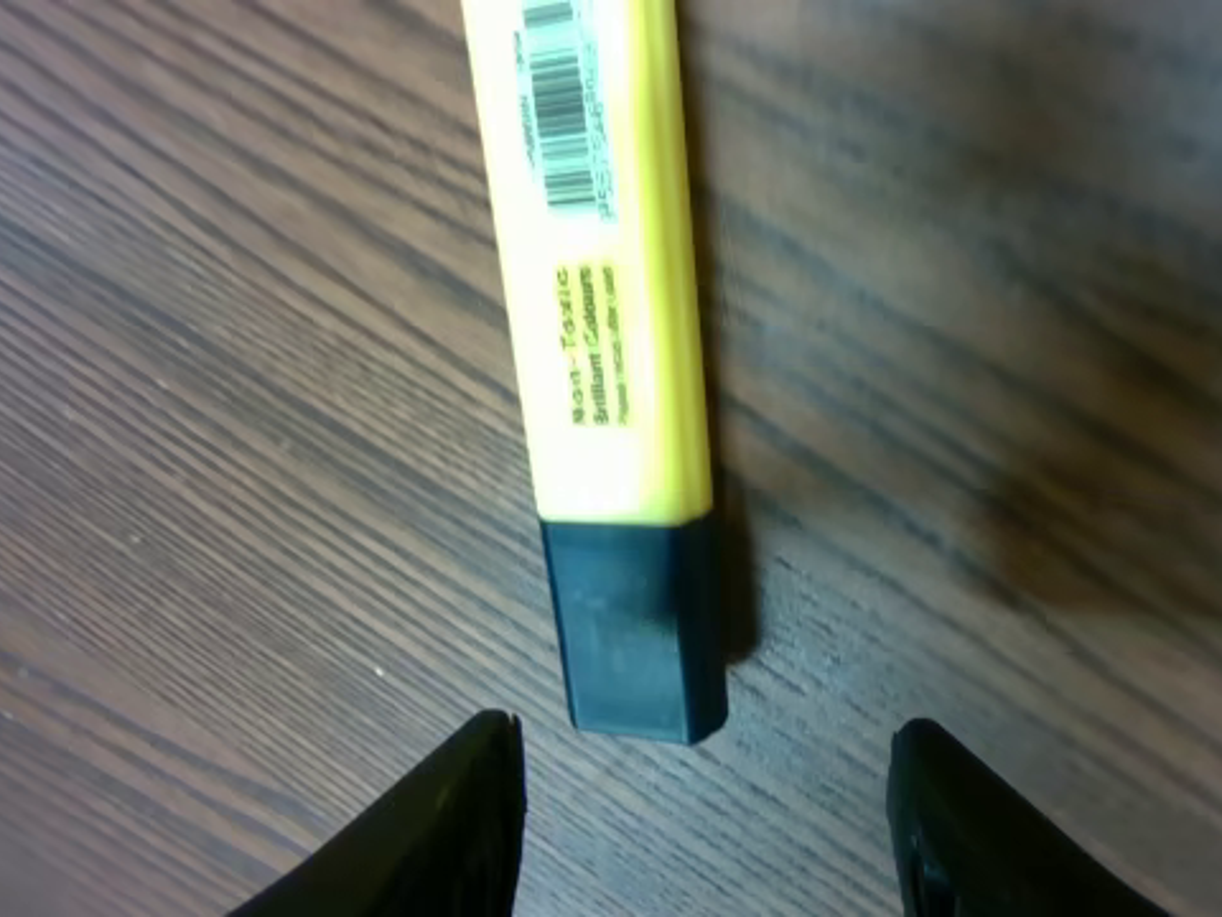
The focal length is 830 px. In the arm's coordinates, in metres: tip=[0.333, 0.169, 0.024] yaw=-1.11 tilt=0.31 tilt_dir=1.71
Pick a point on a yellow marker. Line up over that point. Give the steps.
Yellow marker: at (576, 59)
Going straight down, the gripper lands at: (774, 623)
Gap right in the picture: about -0.022 m
Gap up in the picture: about 0.076 m
Picture right, in the arm's axes = (cos(yaw), sin(yaw)) = (cos(-1.11), sin(-1.11)) = (0.445, -0.896)
Picture up, in the arm's axes = (-sin(yaw), cos(yaw)) = (0.896, 0.445)
Move = gap right * picture right + gap up * picture up = -0.022 * (0.445, -0.896) + 0.076 * (0.896, 0.445) = (0.058, 0.054) m
Goal = tip + move = (0.333, 0.169) + (0.058, 0.054) = (0.391, 0.223) m
Distance to move = sqrt(0.058^2 + 0.054^2) = 0.079 m
Lined up before the move (within 0.02 m)? 0.079 >= 0.02, so no
